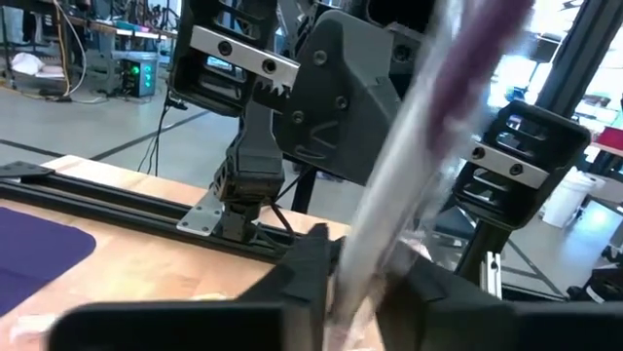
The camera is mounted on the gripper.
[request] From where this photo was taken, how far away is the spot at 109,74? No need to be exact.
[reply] 401 cm.
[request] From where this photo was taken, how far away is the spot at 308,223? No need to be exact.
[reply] 60 cm.
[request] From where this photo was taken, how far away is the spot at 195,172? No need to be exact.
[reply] 258 cm.
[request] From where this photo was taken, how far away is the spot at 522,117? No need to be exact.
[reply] 15 cm.
